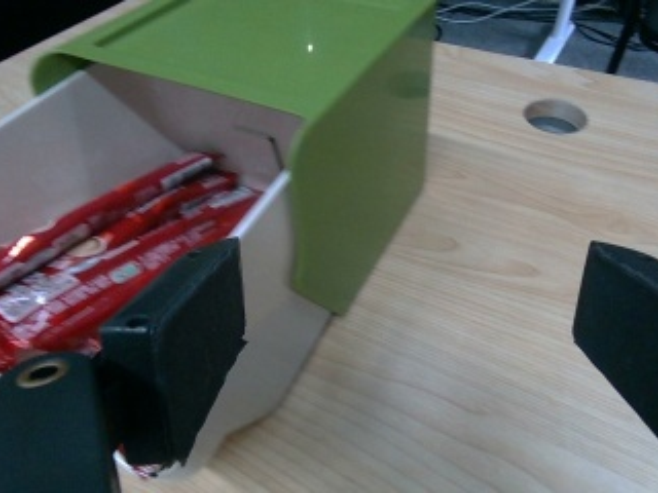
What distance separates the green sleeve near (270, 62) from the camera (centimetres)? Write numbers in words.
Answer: Nineteen centimetres
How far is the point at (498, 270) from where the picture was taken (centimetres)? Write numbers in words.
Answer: Twenty-six centimetres
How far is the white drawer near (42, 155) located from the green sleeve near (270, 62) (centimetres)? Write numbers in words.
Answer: Eleven centimetres
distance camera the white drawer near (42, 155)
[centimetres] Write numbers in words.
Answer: Twenty-one centimetres
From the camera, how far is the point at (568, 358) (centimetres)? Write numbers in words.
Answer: Twenty-two centimetres
